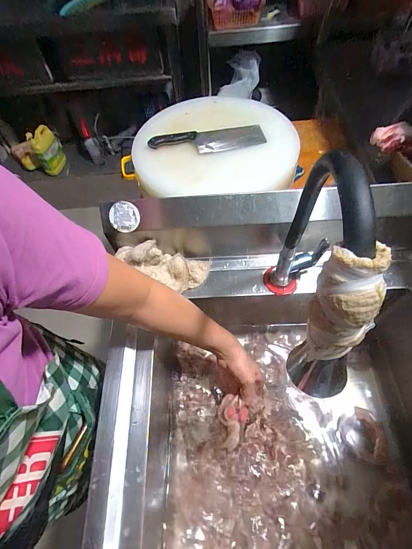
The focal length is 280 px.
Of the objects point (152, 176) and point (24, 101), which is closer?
point (152, 176)

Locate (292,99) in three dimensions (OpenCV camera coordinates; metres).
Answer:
(0.327, -0.660, 1.070)

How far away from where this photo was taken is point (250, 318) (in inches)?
22.55

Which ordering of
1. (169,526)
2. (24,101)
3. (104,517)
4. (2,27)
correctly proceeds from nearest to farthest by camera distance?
(104,517)
(169,526)
(2,27)
(24,101)

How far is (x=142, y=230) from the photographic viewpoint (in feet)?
1.485

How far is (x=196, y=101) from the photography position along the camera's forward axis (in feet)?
2.351

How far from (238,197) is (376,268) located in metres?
0.287

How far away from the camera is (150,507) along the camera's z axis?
453 mm

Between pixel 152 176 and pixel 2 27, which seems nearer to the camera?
pixel 152 176

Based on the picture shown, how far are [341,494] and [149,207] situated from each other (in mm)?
576

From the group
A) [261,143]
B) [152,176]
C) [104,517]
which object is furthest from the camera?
[152,176]

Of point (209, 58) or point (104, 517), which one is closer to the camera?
point (104, 517)

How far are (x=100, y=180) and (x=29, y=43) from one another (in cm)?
64.2

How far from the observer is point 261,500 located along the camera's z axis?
462mm

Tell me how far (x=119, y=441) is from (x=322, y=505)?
36.1 cm

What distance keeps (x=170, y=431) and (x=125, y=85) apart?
1133 millimetres

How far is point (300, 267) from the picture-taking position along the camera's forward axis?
1.532ft

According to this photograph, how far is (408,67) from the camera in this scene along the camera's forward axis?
75.6 cm

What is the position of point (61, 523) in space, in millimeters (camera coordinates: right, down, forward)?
(-323, 556, 631)

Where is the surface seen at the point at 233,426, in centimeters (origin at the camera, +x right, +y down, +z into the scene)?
(5.0, 27.7, 51.5)

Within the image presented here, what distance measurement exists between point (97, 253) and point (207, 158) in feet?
1.495

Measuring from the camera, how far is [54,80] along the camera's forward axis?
0.936 metres

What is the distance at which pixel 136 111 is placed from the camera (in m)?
1.181
